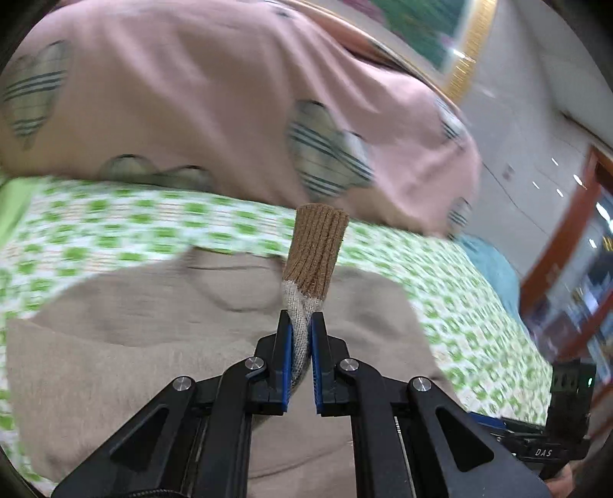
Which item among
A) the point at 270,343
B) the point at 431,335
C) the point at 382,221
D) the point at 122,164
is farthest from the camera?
the point at 382,221

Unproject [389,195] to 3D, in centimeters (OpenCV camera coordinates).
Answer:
(20.1, -14.0, 50.3)

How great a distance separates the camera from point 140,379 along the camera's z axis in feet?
0.496

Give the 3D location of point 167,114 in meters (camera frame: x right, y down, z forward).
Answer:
(-0.199, -0.211, 0.262)

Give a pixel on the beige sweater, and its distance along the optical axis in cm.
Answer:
[191,344], 20.1 cm

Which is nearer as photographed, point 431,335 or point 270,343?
point 270,343

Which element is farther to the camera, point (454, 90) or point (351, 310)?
point (454, 90)

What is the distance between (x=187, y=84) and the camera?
23.7 cm

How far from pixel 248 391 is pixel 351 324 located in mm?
248

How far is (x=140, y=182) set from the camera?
30.9 cm

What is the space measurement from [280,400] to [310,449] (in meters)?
0.176

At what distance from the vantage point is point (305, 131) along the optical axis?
35.9 centimetres

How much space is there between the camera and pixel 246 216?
0.367m

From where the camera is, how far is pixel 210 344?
0.211 metres

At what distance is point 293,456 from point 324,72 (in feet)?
1.676

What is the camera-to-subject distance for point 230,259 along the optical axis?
11.39 inches

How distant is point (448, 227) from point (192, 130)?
0.775 metres

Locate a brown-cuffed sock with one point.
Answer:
(316, 254)

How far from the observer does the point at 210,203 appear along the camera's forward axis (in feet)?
1.135
